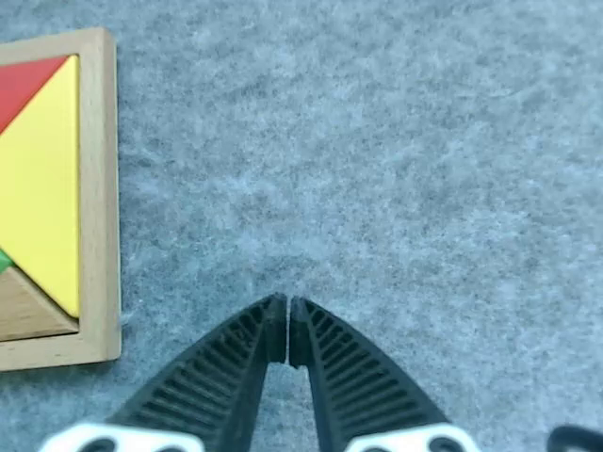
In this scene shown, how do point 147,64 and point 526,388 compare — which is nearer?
point 526,388

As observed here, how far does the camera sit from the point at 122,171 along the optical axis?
0.153 metres

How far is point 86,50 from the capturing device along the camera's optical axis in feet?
0.500

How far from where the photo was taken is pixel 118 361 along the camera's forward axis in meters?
0.140

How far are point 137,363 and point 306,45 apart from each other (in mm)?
125

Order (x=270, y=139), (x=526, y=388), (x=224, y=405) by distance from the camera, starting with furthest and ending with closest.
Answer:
(x=270, y=139) > (x=526, y=388) > (x=224, y=405)

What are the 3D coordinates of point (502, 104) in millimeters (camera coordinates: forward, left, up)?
(144, -64, 41)

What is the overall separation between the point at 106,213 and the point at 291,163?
0.064m

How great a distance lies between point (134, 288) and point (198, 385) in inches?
2.59

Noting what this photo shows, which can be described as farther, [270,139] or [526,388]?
[270,139]

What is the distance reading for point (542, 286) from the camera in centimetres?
13.3

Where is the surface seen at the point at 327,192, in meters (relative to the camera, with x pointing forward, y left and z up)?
(0.144, -0.005, 0.012)

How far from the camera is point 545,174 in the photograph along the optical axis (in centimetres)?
13.9

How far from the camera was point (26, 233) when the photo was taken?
0.141m

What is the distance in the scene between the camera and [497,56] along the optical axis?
0.484 feet

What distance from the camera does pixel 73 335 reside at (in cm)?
13.5

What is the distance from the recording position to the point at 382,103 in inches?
5.84

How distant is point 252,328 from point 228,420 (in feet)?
0.102

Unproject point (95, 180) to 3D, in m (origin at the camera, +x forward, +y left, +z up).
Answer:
(0.143, 0.073, 0.015)

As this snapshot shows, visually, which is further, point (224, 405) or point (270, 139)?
point (270, 139)

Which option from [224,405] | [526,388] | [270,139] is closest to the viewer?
[224,405]

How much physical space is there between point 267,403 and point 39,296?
8.1cm

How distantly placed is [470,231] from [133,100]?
0.129 meters
